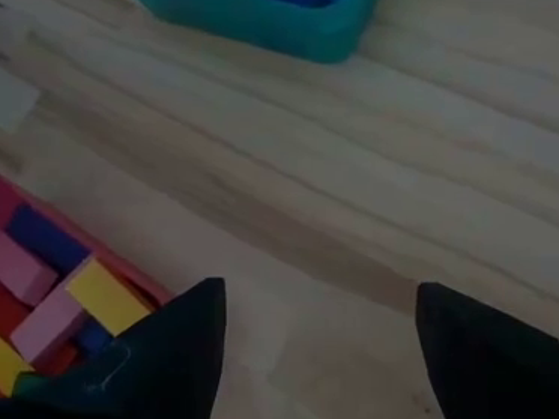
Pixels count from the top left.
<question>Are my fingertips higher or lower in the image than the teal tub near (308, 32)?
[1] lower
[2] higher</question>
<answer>[1]</answer>
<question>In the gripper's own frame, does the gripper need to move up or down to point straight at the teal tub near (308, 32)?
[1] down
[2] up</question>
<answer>[2]</answer>
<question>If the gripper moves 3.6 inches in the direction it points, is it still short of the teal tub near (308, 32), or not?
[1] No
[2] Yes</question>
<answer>[2]</answer>
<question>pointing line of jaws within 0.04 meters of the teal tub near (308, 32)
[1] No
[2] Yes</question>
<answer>[1]</answer>
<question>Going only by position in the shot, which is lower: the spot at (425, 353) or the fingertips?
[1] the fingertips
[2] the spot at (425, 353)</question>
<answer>[2]</answer>
